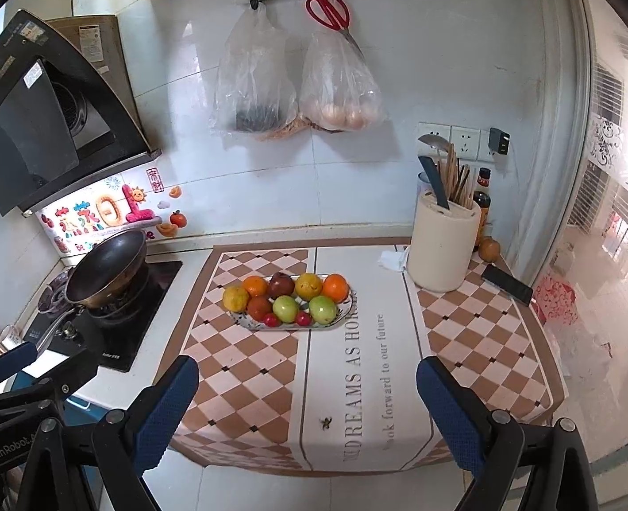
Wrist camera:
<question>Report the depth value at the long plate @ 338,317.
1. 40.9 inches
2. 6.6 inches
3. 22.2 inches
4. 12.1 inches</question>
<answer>3</answer>
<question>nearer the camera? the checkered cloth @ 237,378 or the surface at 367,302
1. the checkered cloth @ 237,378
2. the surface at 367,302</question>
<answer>1</answer>
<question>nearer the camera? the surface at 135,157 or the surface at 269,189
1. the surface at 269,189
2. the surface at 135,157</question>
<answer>2</answer>
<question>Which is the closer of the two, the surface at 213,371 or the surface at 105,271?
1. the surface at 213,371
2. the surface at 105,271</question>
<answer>1</answer>
